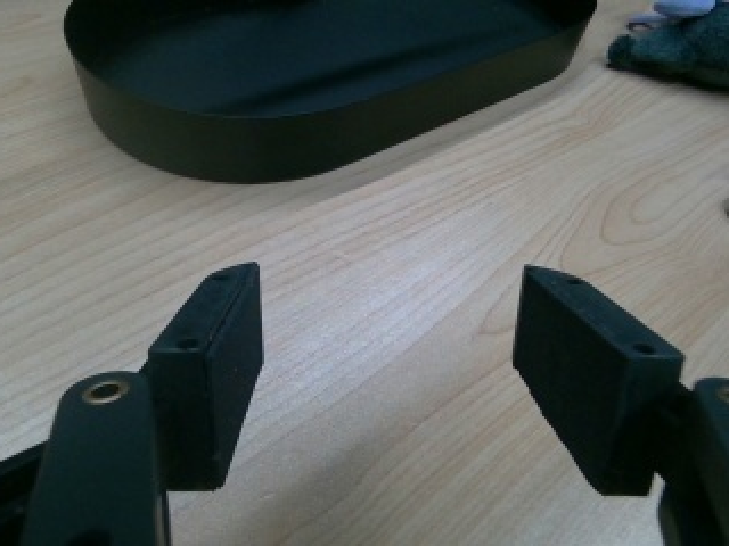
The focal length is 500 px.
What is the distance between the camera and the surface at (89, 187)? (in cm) 18
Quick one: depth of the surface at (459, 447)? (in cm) 14
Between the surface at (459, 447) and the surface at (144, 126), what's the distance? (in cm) 16
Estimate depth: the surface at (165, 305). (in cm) 16
